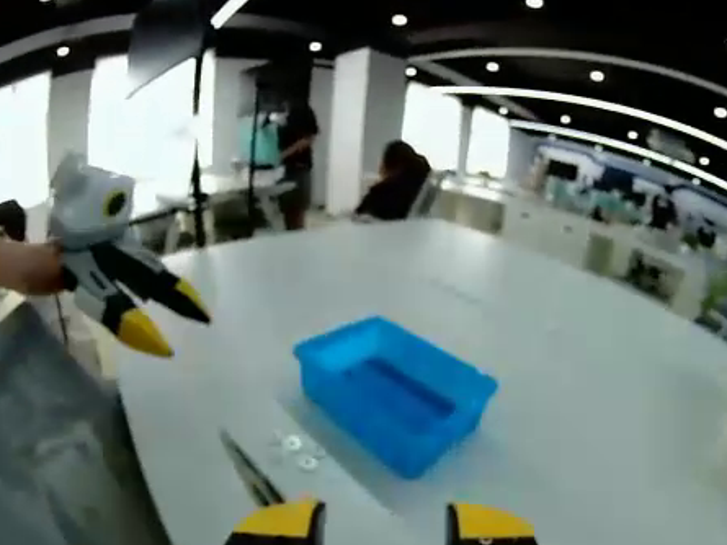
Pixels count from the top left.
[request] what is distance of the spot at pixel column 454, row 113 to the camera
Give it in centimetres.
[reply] About 511.3 centimetres.
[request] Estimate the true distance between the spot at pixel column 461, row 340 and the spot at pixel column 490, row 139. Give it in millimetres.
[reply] That's roughly 5683 millimetres.
